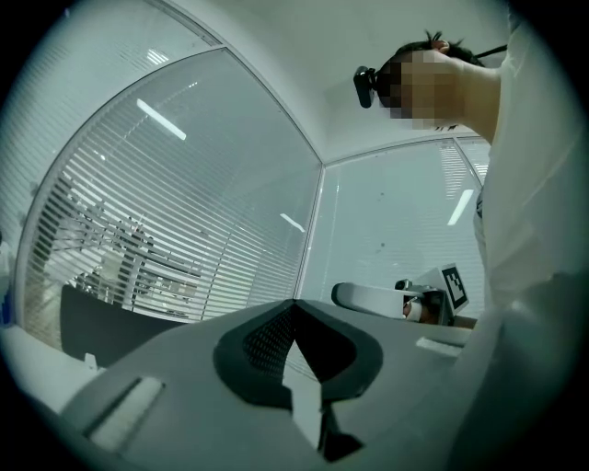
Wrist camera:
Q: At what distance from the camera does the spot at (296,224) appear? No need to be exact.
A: 0.91 meters
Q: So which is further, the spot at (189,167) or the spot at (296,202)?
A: The spot at (296,202)
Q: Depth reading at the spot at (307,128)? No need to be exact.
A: 1.05 meters
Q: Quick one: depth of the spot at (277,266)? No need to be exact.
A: 0.77 meters
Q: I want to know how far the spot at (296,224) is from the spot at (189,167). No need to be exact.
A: 0.67 meters
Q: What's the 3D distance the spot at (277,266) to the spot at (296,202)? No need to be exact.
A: 0.44 meters
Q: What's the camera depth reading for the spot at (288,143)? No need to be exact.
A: 0.86 meters
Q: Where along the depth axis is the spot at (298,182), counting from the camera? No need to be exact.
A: 0.94 meters
